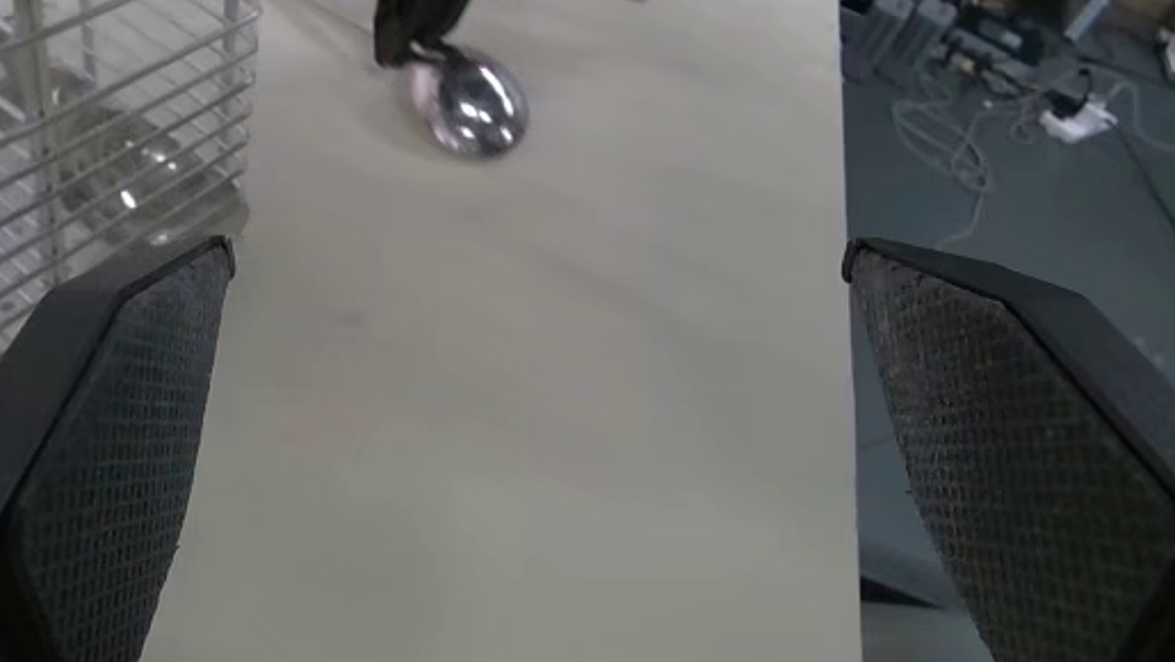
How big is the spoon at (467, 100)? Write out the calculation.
Physical size ≈ 4.9 cm
Endpoints: (433, 49), (503, 153)
Size in the image = √((503 - 433)² + (153 - 49)²) = 125 px
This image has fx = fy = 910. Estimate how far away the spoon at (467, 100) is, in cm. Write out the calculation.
Distance from the camera = focal length · physical size / size in the image = 910 · 4.9 / 125 = 35.7 cm
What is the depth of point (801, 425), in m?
0.276
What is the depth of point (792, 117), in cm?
40.5
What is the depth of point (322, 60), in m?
0.345
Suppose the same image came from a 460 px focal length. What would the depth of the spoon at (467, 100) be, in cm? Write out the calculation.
Distance from the camera = focal length · physical size / size in the image = 460 · 4.9 / 125 = 18.0 cm
